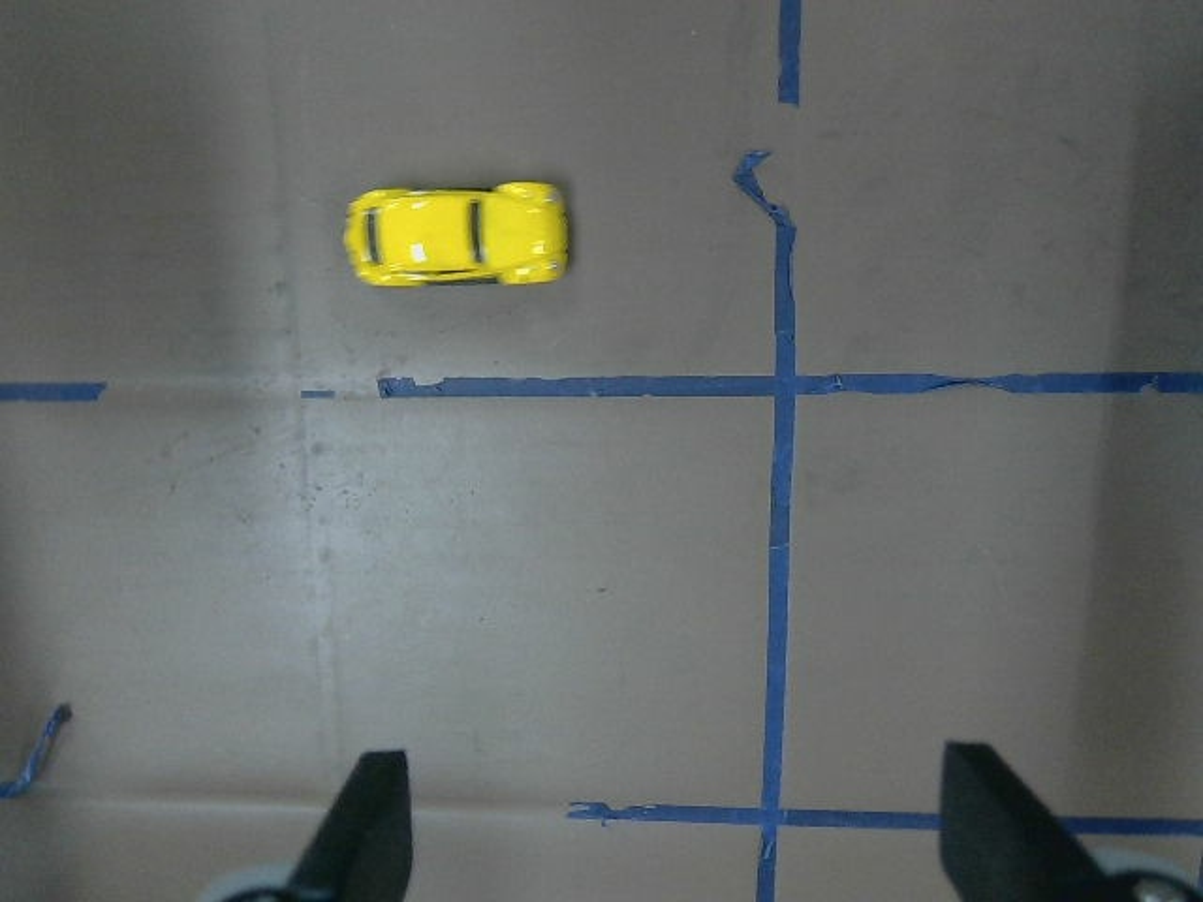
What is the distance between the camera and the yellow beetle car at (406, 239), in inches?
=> Approx. 16.7 inches
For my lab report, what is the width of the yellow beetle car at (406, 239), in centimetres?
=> Approx. 4.4 centimetres
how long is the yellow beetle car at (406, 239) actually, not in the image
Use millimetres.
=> Approx. 110 millimetres
